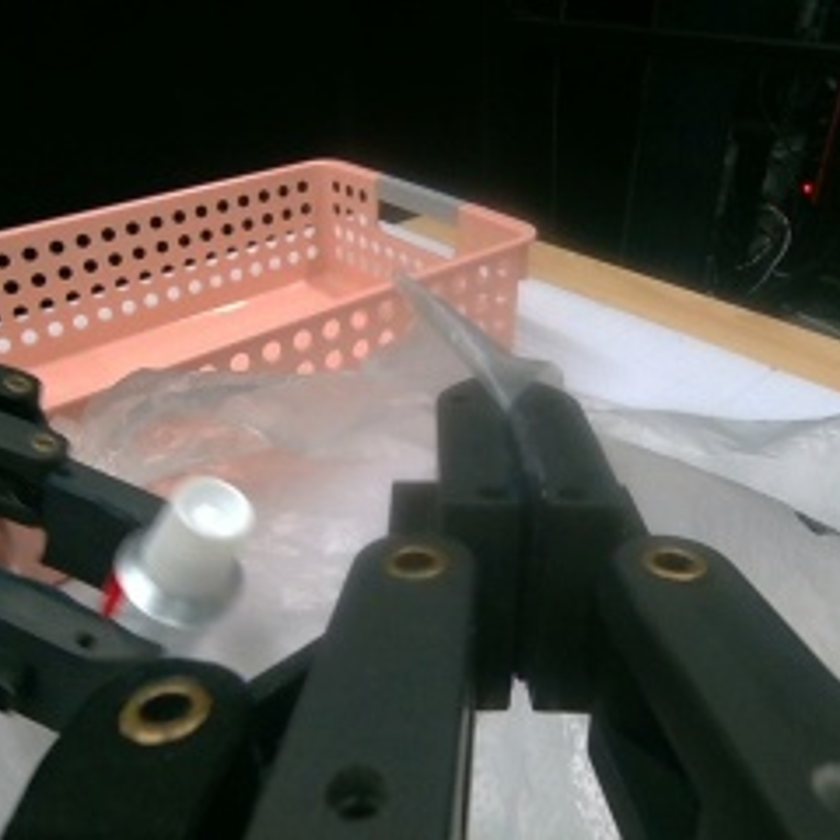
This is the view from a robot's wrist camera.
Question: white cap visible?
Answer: yes

